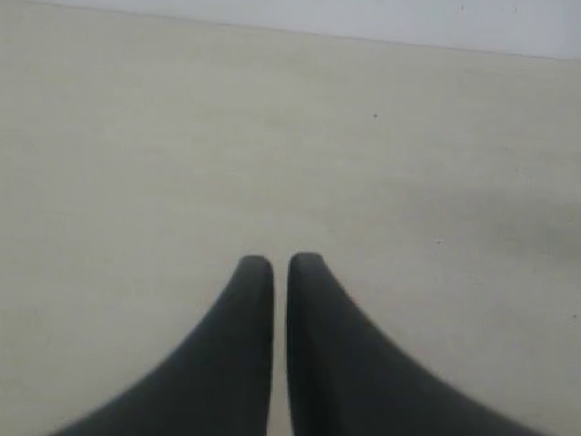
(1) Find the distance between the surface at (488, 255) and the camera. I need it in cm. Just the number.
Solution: 40.2
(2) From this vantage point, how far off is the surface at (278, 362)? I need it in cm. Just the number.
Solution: 32.9
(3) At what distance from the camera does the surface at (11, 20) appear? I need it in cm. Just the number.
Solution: 62.2
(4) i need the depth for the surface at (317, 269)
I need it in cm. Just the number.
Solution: 10.7
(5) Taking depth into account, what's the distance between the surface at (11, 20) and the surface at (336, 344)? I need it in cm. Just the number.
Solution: 65.1
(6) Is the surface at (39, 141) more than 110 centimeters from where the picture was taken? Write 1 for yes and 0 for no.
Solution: 0
